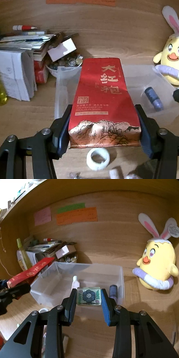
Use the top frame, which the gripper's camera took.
Is the red tea pouch @ (104,101)'s width bigger than 4 centimeters?
Answer:
Yes.
Distance of the red tea pouch @ (104,101) from the lens in cm? Just the number.
Answer:
11.2
What's the spatial distance between the bench @ (27,119) and the red tea pouch @ (104,101) in cm? Just the number.
Answer:
22.2
